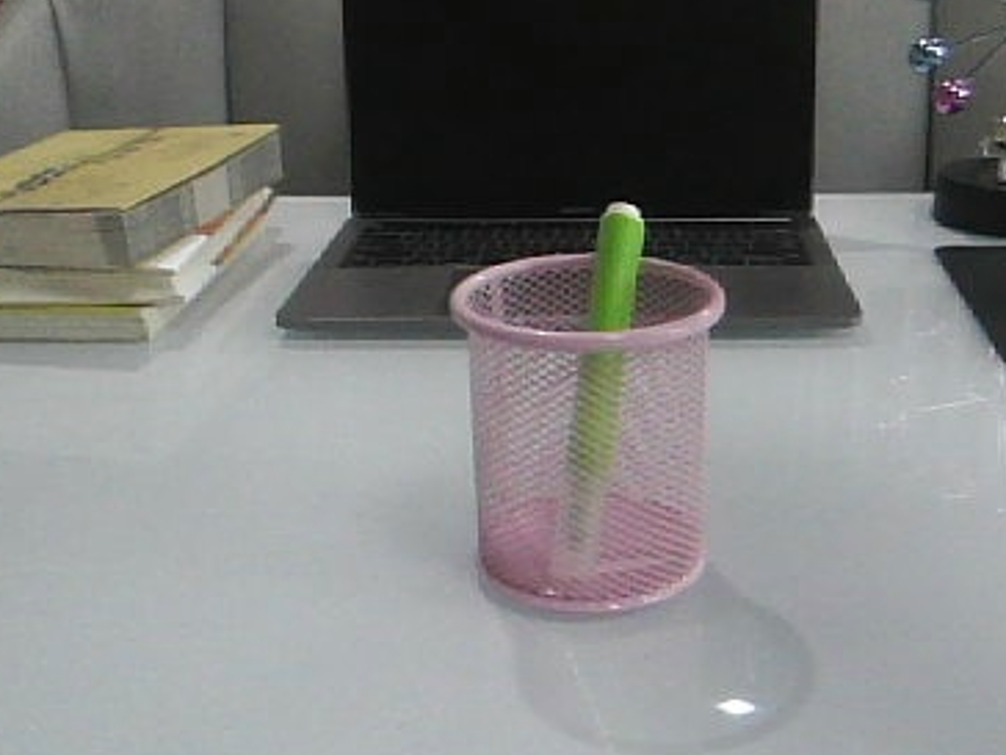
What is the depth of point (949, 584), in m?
0.468
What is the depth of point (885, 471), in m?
0.547
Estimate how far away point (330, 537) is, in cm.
50.1
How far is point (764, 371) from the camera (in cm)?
65.1
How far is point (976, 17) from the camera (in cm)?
112.7
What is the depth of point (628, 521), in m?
0.437
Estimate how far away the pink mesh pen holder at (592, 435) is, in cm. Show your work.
Actual size ≈ 12.4 cm
Edges: (592, 255), (592, 615)
Size in pixels = 615 - 255 = 360 px
Focal length ≈ 1360 px
Distance = focal length * actual size / size in pixels = 1360 * 12.4 / 360 = 46.8 cm
